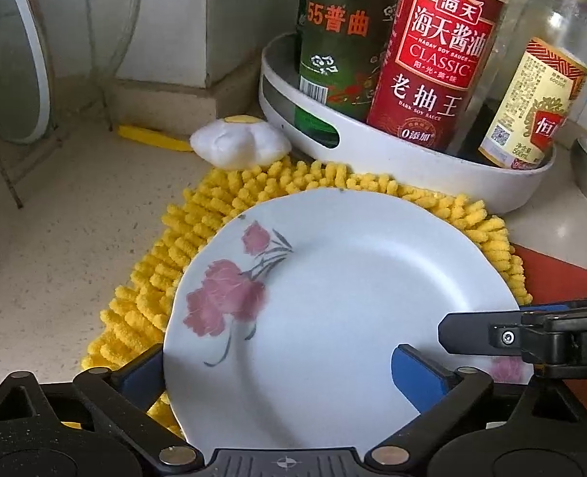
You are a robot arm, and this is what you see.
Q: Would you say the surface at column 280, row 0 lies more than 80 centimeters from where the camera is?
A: no
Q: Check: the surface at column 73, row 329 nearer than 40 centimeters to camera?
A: yes
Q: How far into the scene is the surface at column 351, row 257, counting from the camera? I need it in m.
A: The camera is 0.171 meters from the surface at column 351, row 257.
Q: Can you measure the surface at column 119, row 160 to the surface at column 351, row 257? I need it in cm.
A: Roughly 20.9 centimeters in a straight line.
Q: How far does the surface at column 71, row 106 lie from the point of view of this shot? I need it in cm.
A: 24.8 centimeters.
